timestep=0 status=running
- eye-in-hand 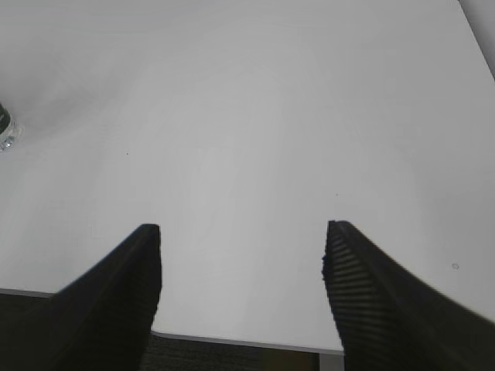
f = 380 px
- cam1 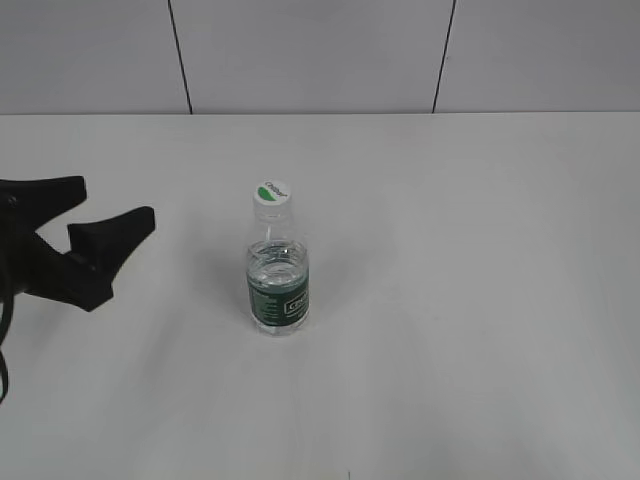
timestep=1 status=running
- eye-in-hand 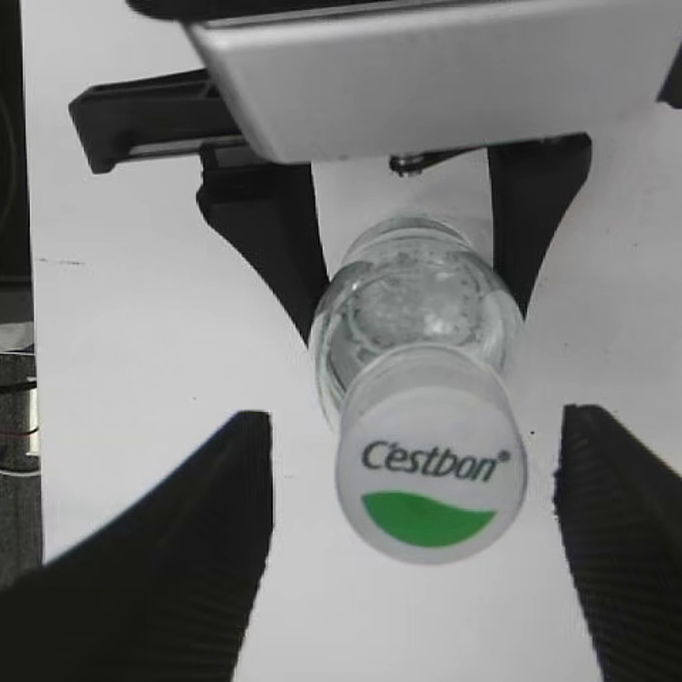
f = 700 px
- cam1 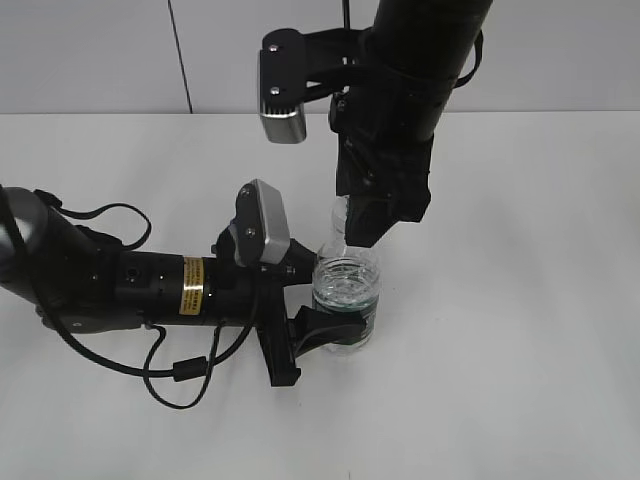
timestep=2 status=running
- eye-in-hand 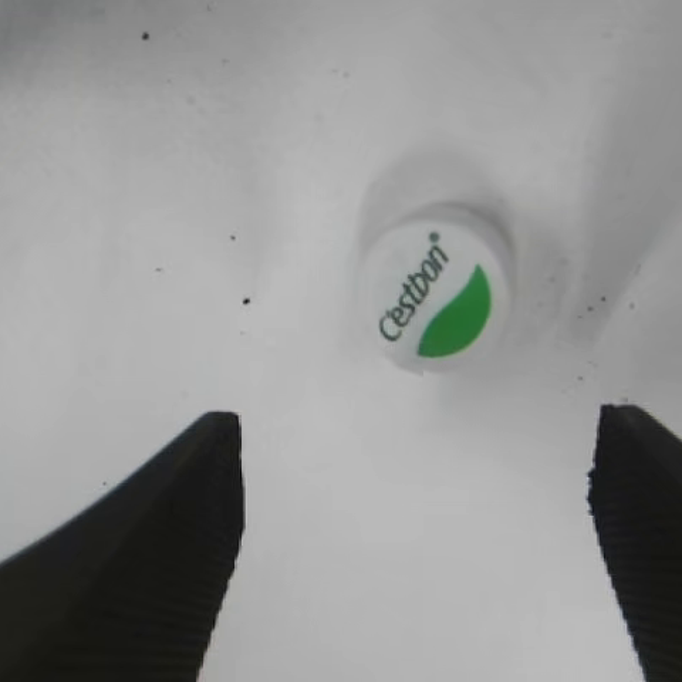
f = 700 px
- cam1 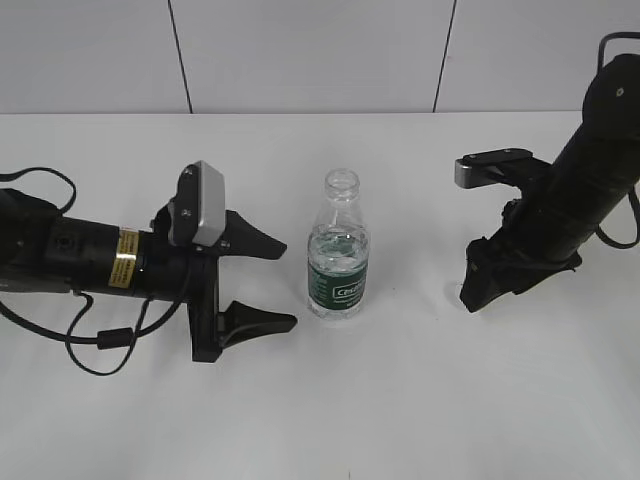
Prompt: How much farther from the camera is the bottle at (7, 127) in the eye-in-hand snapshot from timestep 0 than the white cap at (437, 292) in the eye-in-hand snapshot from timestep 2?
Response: 11.3 in

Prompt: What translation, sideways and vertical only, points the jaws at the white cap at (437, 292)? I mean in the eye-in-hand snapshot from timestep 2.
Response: 0.1 in to the right, 0.9 in up

